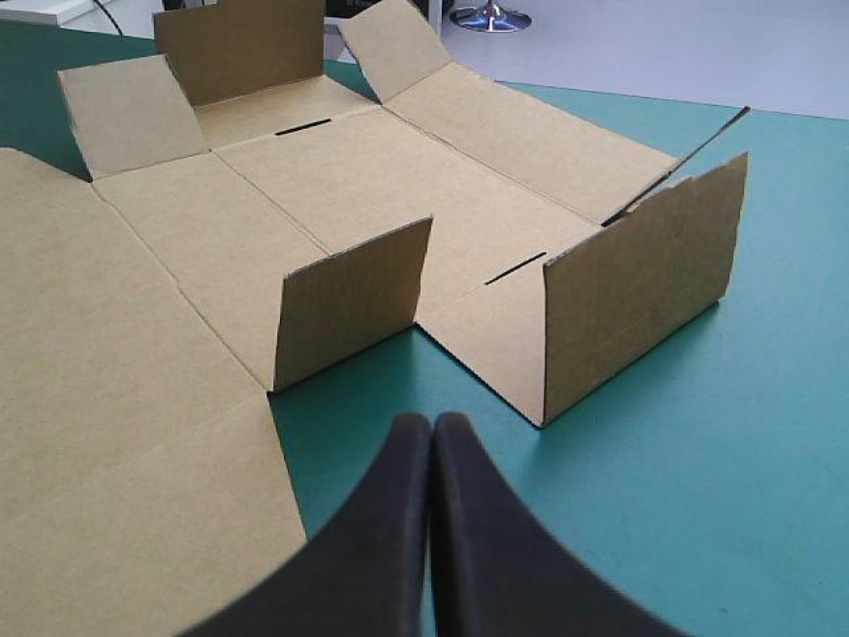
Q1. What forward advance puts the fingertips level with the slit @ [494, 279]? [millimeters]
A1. 313 millimeters.

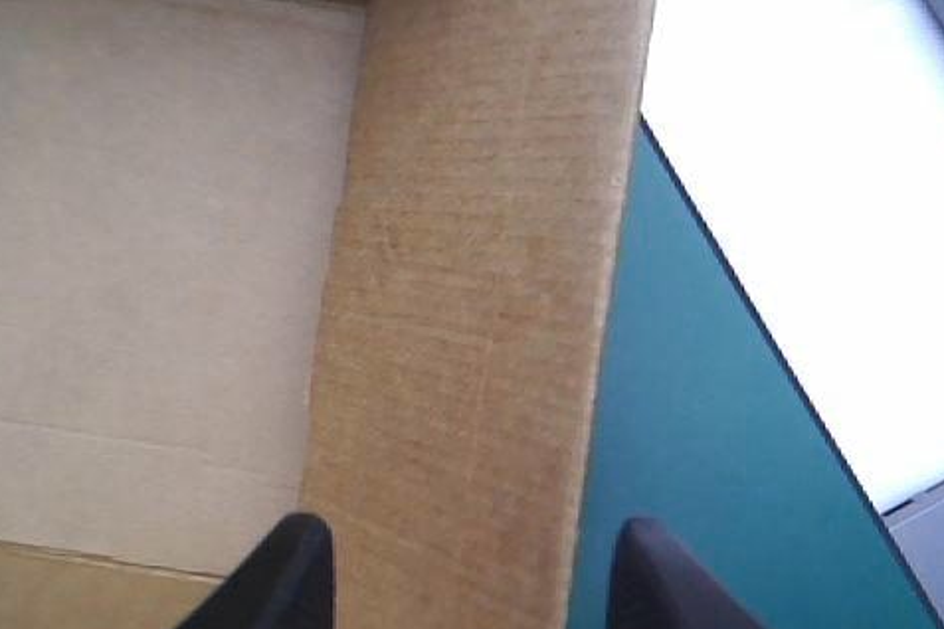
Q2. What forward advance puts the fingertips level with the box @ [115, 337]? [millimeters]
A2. 181 millimeters.

